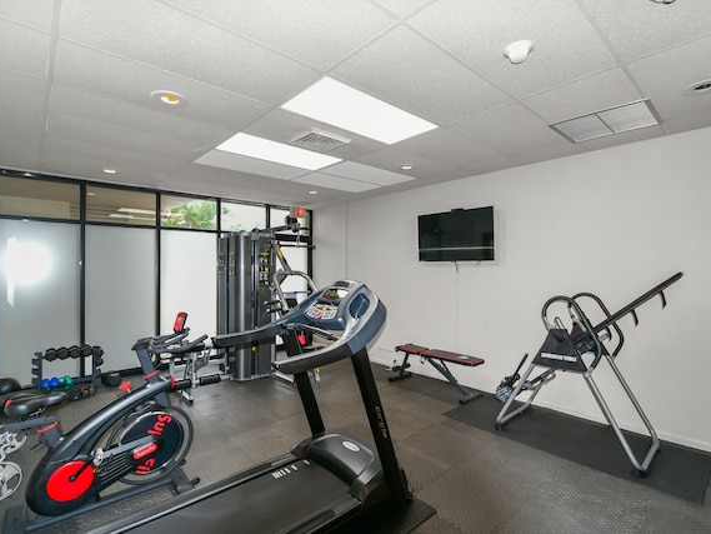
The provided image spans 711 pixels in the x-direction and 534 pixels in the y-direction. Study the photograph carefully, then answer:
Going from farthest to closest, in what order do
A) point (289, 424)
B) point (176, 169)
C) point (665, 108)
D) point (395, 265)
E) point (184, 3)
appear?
point (395, 265)
point (176, 169)
point (289, 424)
point (665, 108)
point (184, 3)

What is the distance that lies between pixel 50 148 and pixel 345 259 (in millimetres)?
4160

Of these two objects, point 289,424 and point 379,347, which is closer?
point 289,424

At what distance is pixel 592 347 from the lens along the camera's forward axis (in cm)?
303

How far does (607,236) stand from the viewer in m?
3.49

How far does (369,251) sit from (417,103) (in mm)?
3693

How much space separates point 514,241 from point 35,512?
4.51m

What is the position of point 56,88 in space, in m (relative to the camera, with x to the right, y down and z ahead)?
(-1.87, -1.12, 2.39)

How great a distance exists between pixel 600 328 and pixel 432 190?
9.11 ft

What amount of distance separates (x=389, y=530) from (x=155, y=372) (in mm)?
2003

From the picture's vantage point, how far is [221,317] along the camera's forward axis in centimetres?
534

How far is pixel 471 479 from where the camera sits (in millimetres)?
2637

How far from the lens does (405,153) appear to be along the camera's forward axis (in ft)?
12.0

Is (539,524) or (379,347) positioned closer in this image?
(539,524)

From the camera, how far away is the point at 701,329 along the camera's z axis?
9.70ft

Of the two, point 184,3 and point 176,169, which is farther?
point 176,169

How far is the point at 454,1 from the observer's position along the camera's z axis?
1.58 m

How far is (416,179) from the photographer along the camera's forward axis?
4743mm

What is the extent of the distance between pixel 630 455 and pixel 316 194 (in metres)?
4.78

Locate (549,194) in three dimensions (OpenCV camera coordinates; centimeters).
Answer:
(211, -79, 391)

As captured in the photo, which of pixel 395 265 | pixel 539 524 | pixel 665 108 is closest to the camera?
pixel 539 524

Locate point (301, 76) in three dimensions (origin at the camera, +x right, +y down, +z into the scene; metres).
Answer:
(-0.32, -1.14, 2.21)

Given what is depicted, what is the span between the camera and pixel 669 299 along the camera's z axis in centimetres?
313
